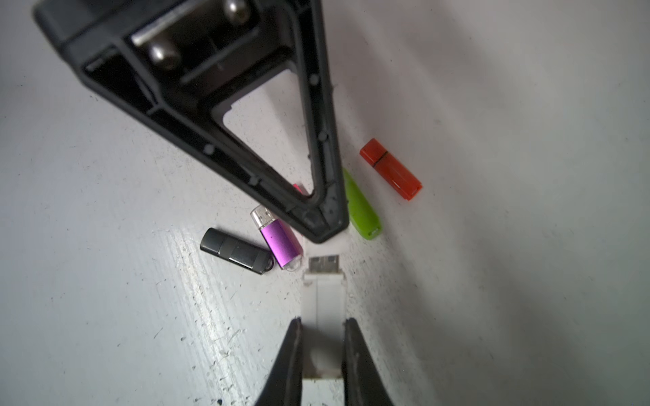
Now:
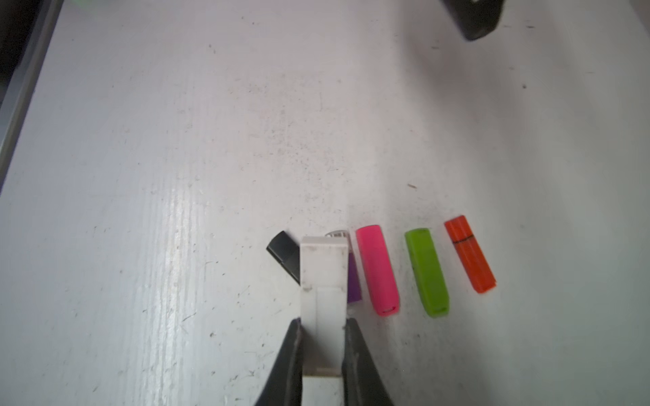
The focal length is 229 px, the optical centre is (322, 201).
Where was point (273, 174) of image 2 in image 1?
[188, 183]
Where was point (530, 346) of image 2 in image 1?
[471, 224]
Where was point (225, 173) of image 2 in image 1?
[145, 202]
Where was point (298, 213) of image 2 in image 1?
[222, 206]
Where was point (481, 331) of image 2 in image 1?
[421, 232]
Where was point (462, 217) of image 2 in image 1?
[373, 140]
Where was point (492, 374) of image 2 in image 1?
[441, 264]
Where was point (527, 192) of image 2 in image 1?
[434, 87]
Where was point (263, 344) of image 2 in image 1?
[229, 328]
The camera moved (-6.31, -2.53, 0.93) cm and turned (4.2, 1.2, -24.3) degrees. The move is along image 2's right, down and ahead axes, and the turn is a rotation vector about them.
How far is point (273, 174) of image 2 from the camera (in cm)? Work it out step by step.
Same point in image 1: (188, 183)
Lens distortion: small
With the camera's turn undone = (188, 183) rotated by (-4.2, -1.2, 24.3) degrees = (199, 145)
Parallax in x = 199 − 273 = -74 px
Pixels from centre = 199 − 322 = -123 px
Depth = (focal length × move right − pixels from centre × move ahead) / parallax = (229 × (-6.31) − (-123) × 0.93) / (-74) = (-1444.99 − (-114.39)) / (-74) = -1330.6 / (-74) = 18.0 cm
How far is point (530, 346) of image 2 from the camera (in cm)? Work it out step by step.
Same point in image 1: (471, 224)
Lens distortion: small, but non-square pixels can throw off triangulation
Depth ≈ 17.5 cm
